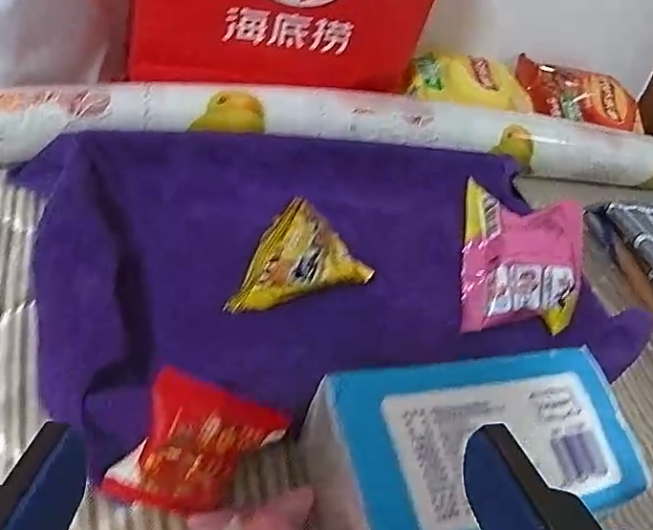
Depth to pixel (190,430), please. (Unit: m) 0.214 m.
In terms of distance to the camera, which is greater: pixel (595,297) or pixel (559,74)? Pixel (559,74).
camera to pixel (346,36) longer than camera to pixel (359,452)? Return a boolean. True
